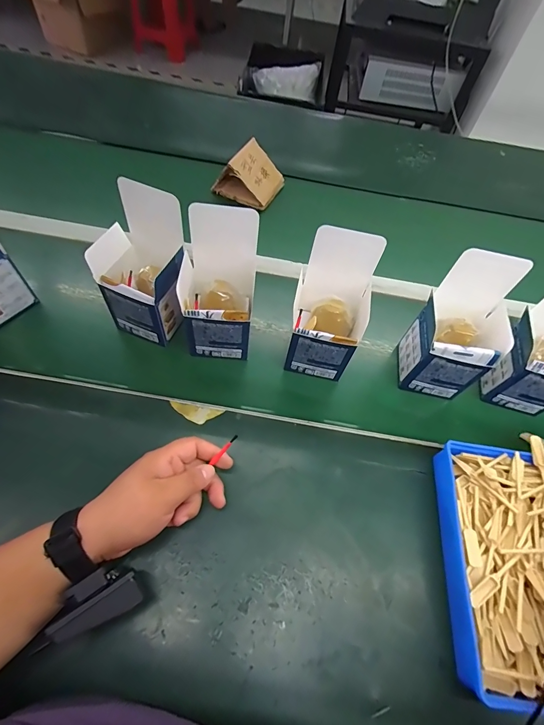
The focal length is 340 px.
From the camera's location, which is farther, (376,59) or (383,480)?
(376,59)

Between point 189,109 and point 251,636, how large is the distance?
1139 millimetres

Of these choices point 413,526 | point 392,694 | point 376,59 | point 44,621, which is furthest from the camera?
point 376,59

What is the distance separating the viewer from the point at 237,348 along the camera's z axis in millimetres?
472

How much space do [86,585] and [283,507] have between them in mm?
201

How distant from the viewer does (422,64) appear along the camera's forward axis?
5.352ft

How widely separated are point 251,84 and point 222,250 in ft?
7.91

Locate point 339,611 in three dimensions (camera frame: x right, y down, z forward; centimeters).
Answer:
(6.8, 25.2, 34.8)

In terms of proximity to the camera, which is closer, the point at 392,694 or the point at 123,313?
the point at 392,694

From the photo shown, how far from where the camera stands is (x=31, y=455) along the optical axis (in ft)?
1.33

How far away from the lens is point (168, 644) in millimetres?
319

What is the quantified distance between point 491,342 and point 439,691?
1.208 ft

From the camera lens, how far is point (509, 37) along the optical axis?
153.5 cm

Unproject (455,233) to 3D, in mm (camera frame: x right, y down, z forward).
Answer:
(398, -280, 746)

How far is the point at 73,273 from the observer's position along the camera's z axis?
0.84 m

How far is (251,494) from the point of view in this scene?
0.40 m

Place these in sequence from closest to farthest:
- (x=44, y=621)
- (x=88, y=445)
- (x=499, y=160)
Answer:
(x=44, y=621) → (x=88, y=445) → (x=499, y=160)

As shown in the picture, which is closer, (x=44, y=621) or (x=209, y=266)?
(x=44, y=621)

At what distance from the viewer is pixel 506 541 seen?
362 millimetres

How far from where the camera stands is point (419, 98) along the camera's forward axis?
174.7cm

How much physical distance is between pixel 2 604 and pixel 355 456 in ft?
1.19

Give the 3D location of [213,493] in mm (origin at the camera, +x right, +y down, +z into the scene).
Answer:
(-61, 137, 358)

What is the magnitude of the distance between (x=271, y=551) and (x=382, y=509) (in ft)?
0.44
